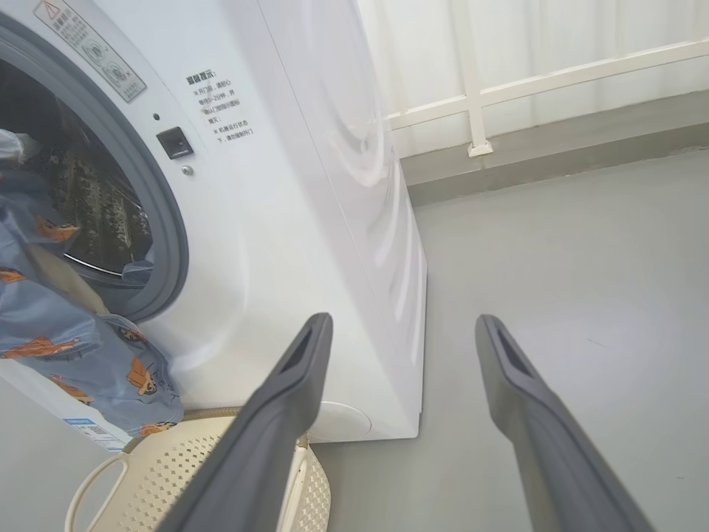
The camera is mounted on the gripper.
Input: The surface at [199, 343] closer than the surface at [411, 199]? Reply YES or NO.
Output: YES
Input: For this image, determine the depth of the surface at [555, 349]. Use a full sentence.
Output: The distance between the lens and the surface at [555, 349] is 554 millimetres.
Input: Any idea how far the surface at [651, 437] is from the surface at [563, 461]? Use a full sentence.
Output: The surface at [651, 437] and the surface at [563, 461] sit about 509 millimetres from each other.
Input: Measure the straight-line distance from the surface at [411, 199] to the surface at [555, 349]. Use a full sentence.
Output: The direct distance between the surface at [411, 199] and the surface at [555, 349] works out to 679 millimetres.
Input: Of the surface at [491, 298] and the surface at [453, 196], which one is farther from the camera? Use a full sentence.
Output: Between the surface at [453, 196] and the surface at [491, 298], the one lying at greater depth is the surface at [453, 196].
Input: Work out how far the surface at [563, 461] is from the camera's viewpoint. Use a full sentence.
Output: Measured from the camera, the surface at [563, 461] is 59 millimetres away.
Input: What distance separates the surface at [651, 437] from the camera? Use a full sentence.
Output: Along the camera's viewing axis, the surface at [651, 437] is 397 millimetres out.
